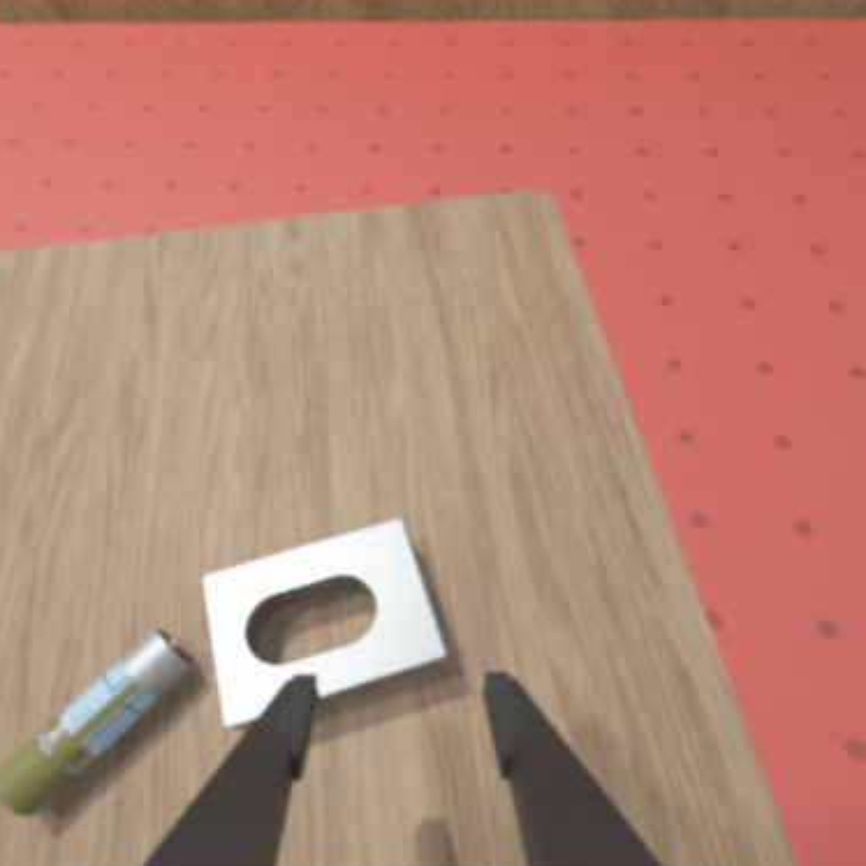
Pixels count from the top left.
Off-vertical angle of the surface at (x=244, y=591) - 89 degrees
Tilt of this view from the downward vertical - 33 degrees
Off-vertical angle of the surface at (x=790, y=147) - 90 degrees
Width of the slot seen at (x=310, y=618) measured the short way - 1.1 inches
